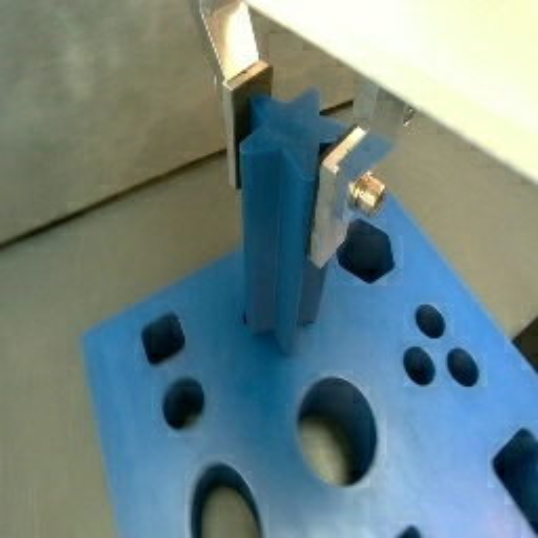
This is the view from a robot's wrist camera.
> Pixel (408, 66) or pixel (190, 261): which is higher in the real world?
It's pixel (408, 66).
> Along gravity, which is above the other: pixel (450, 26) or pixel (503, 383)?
It's pixel (450, 26).
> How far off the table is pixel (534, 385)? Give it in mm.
Its height is 49 mm.
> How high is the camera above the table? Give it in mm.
It's 225 mm up.
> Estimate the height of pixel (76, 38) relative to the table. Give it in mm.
It's 84 mm up.
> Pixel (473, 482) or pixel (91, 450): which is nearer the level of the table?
Pixel (91, 450) is lower.
